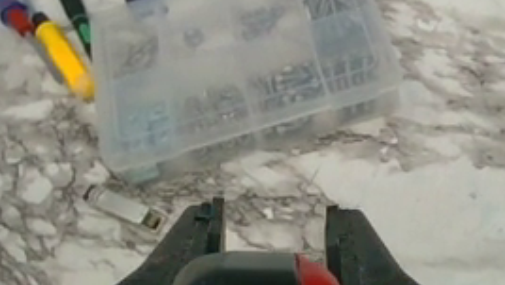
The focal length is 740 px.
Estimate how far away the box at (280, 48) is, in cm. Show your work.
Physical size ≈ 20.0 cm
Edges: (97, 104), (380, 18)
Size in the image = √((380 - 97)² + (104 - 18)²) = 296 px
Distance from the camera = focal length · physical size / size in the image = 740 · 20.0 / 296 = 50.0 cm
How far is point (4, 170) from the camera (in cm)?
53.6
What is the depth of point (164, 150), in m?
0.472
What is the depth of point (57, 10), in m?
0.615
